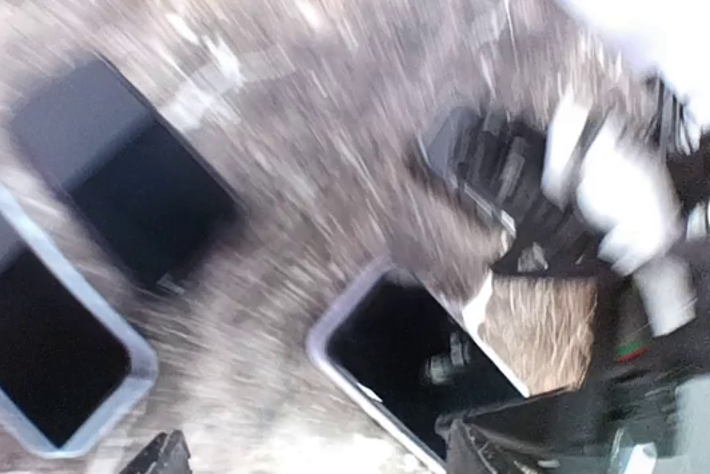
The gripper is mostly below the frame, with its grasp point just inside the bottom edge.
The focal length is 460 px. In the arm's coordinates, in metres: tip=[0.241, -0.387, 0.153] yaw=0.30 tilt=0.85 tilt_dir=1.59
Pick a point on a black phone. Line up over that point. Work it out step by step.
Black phone: pixel (148, 195)
Where the gripper would land: (237, 419)
Gap right in the picture ≈ -0.052 m
Gap up in the picture ≈ 0.111 m
Picture right, in the arm's axes = (cos(yaw), sin(yaw)) = (cos(0.30), sin(0.30)) = (0.955, 0.296)
Picture up, in the arm's axes = (-sin(yaw), cos(yaw)) = (-0.296, 0.955)
Move = gap right × picture right + gap up × picture up = -0.052 × (0.955, 0.296) + 0.111 × (-0.296, 0.955) = (-0.083, 0.091) m
Target = tip + move = (0.241, -0.387) + (-0.083, 0.091) = (0.158, -0.296) m
Distance to move = √((-0.083)² + 0.091²) = 0.123 m
Lined up before moving (within 0.02 m)? 0.123 ≥ 0.02, so no
